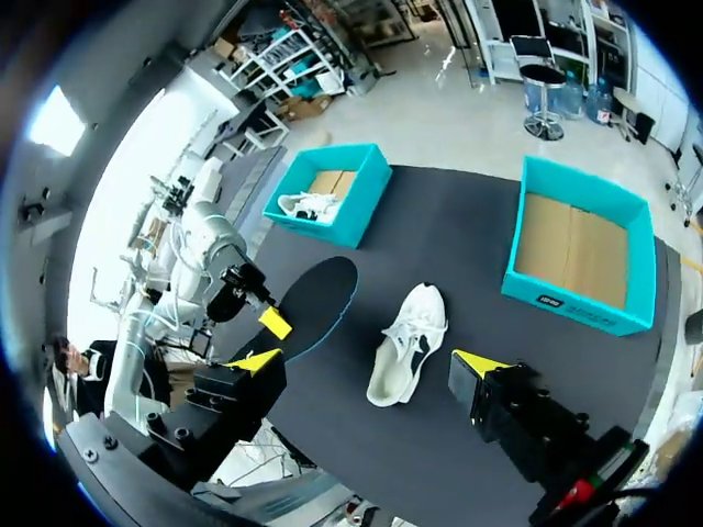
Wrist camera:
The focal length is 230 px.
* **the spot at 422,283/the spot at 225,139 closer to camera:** the spot at 422,283
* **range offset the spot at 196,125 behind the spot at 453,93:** 3.0 feet
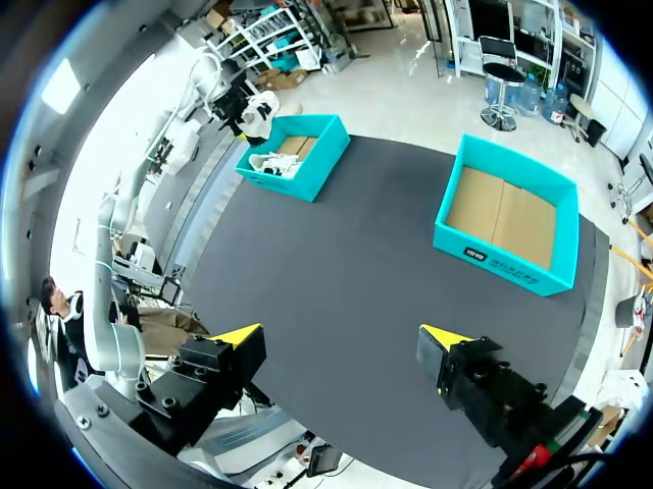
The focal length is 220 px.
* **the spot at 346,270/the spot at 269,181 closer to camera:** the spot at 346,270
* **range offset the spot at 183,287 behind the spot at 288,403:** 1.2 feet
